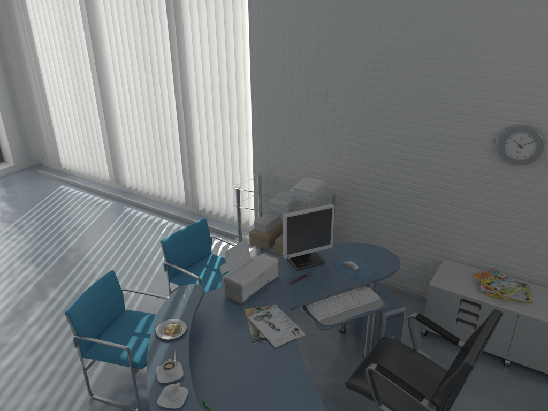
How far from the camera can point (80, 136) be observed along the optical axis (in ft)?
20.2

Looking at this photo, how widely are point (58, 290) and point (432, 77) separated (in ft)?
12.0

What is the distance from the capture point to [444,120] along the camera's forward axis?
3488 millimetres

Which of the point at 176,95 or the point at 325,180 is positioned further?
the point at 176,95

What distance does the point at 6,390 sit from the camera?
328 centimetres

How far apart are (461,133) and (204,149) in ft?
8.64

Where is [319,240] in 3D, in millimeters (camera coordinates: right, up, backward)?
(313, -236, -3244)

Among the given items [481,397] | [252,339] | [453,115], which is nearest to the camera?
[252,339]

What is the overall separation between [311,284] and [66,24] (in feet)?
14.3

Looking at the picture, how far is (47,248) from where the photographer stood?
4.98 m

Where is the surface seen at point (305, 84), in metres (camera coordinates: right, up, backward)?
(0.26, 1.02, -4.01)

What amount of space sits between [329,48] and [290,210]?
1.38 m

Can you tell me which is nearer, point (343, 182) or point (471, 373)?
point (471, 373)

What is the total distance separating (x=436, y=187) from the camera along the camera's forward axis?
371 cm

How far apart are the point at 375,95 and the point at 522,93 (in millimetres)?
1025

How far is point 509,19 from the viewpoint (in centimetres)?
303

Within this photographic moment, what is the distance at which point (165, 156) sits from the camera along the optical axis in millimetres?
5430

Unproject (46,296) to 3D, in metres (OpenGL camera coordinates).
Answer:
(-2.03, -0.81, -4.24)

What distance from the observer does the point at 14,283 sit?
174 inches

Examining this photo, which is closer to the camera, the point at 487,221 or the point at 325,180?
the point at 487,221

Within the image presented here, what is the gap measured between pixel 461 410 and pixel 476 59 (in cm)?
234

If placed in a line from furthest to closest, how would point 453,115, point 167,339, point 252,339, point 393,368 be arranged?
point 453,115 → point 393,368 → point 252,339 → point 167,339

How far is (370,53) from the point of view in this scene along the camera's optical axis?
360 centimetres
